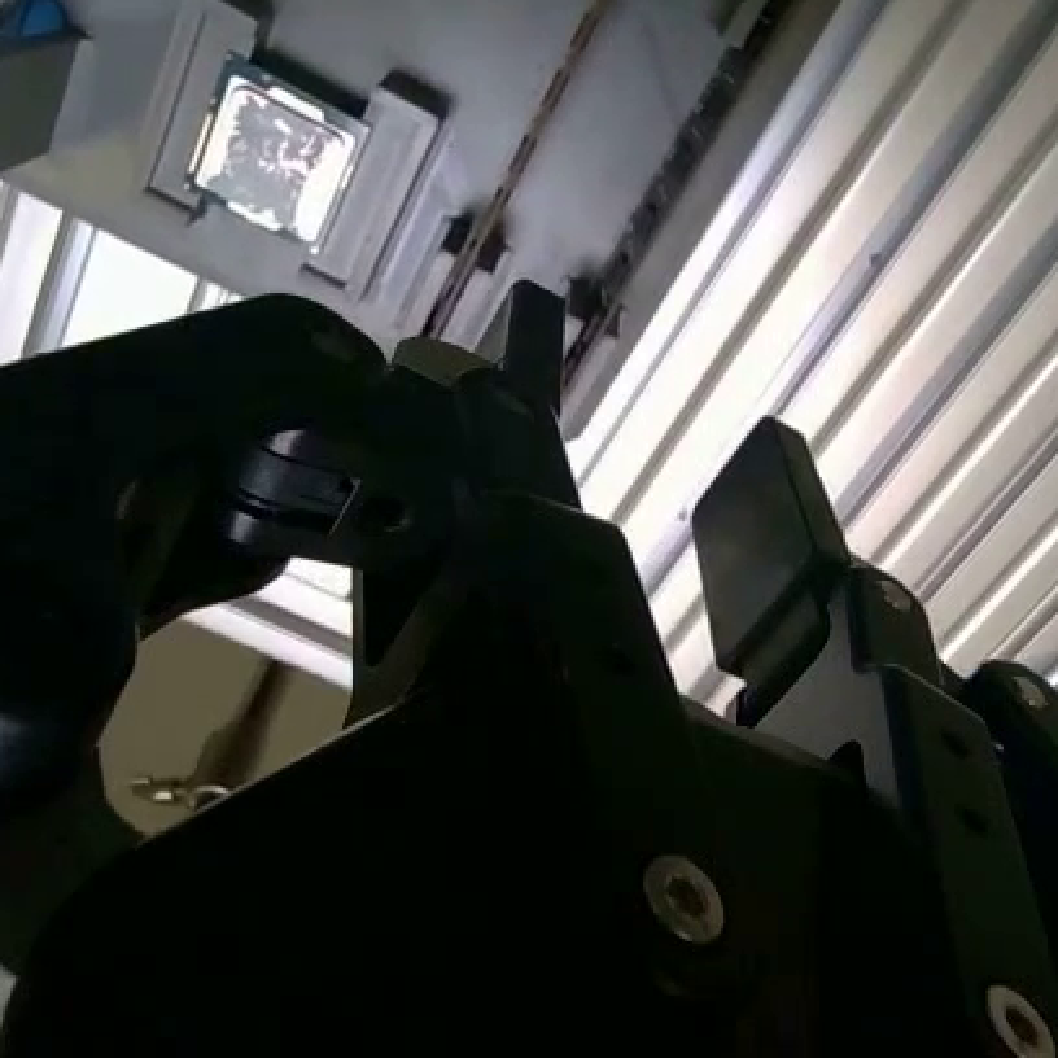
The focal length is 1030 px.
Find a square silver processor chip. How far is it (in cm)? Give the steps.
Location: (276, 156)
Opposite edges: (207, 122), (341, 189)
Span in pixels = √((341 − 207)² + (189 − 122)²) = 150 px
Real span ≈ 3.6 cm
Depth = focal length × real span ÷ span in pixels = 1030 × 3.6 ÷ 150 = 24.7 cm
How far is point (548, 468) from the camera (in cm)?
10.9
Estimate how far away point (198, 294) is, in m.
0.291
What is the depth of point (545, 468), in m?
0.108
